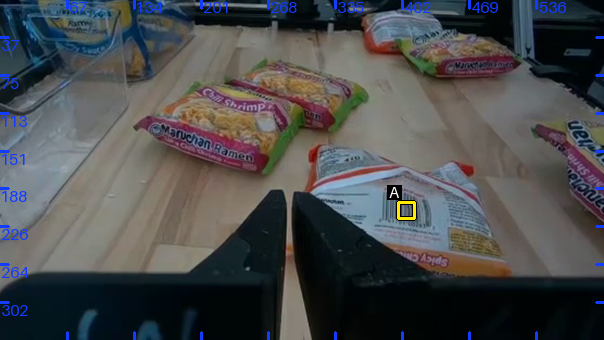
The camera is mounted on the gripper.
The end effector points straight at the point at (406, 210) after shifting 8.4 cm right and 6.1 cm down.
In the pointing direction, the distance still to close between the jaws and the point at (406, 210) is 10.5 cm.
